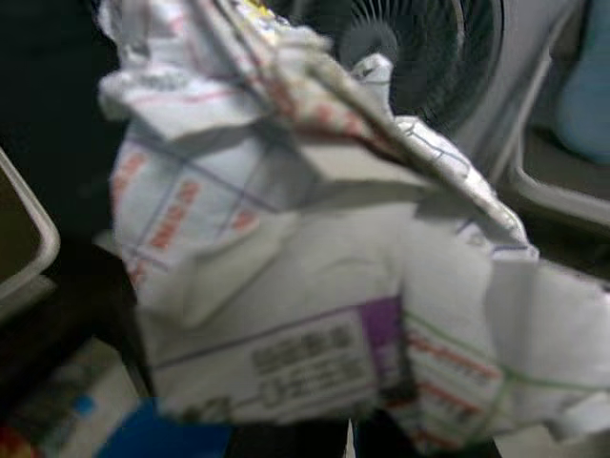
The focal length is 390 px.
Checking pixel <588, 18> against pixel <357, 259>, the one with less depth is pixel <357, 259>.
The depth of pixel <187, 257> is 0.056 m.
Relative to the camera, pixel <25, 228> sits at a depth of 0.335 m.
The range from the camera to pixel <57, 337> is 0.405 m.
